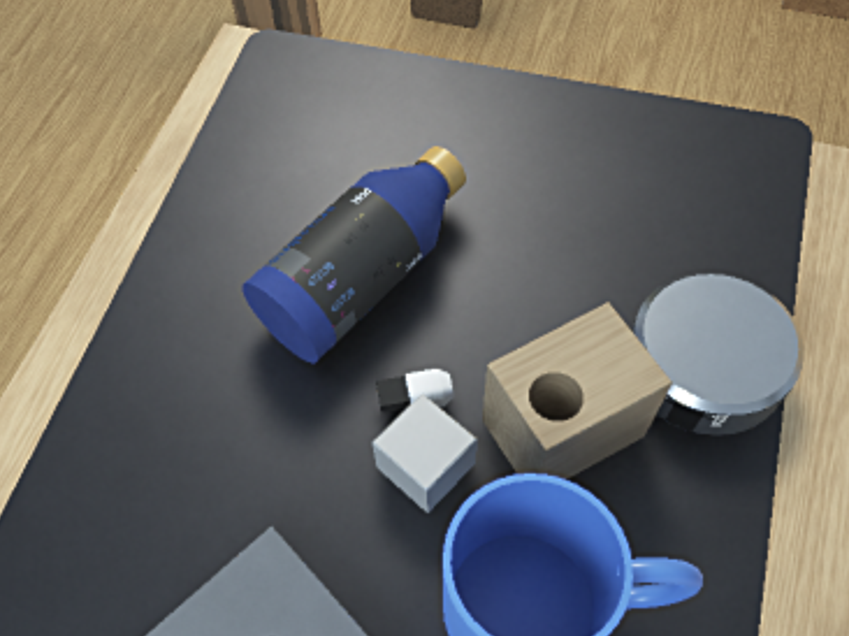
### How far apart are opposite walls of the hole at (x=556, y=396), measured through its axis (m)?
0.026 m

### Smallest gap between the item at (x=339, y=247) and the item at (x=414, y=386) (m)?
0.032 m

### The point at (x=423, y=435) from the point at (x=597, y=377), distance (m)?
0.090 m

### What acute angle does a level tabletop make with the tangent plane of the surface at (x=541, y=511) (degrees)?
90 degrees

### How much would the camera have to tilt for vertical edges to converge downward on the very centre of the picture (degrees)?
30 degrees

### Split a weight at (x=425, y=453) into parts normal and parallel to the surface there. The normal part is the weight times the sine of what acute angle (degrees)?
90 degrees

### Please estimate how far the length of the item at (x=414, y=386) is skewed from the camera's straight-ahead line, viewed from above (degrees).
81 degrees

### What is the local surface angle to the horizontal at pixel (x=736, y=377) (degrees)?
0 degrees

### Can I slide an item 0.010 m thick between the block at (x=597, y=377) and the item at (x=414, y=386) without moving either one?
Yes

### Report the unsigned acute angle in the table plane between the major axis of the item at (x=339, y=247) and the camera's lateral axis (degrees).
49 degrees

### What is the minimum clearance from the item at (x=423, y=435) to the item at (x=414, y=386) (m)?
0.004 m

